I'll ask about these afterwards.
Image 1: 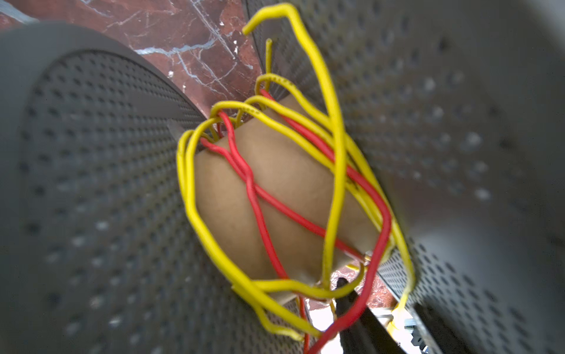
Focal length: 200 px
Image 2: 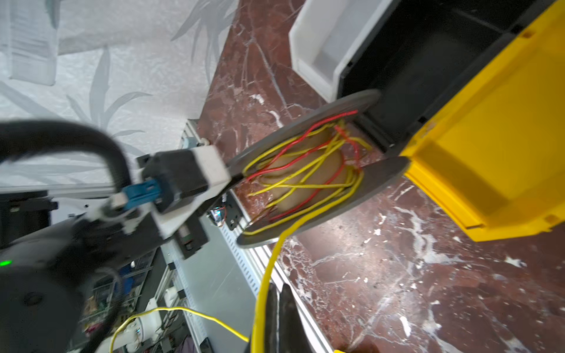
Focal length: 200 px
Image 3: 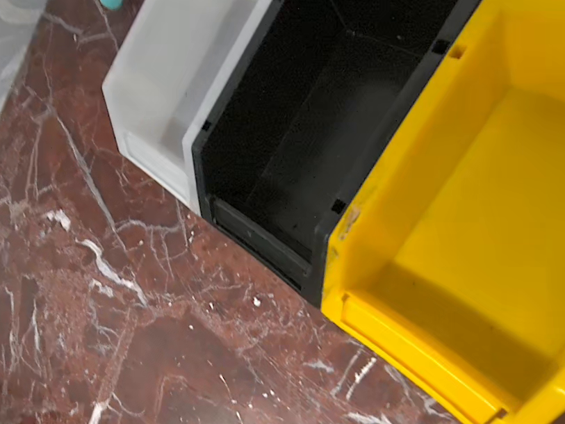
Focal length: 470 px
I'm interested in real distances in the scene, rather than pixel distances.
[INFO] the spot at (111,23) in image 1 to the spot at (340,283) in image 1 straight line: 23cm
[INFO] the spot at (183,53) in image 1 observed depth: 17cm
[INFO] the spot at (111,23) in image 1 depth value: 15cm
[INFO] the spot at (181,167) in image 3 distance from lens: 38cm
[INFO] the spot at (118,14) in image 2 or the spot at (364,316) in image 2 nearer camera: the spot at (364,316) in image 2
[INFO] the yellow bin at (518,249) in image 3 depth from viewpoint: 30cm
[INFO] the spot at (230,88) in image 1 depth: 18cm
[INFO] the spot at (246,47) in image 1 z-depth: 17cm
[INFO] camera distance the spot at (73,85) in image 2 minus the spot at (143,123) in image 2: -16cm
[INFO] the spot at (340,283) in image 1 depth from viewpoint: 9cm
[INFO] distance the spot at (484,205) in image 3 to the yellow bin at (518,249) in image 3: 3cm
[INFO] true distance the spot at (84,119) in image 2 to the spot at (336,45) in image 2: 68cm
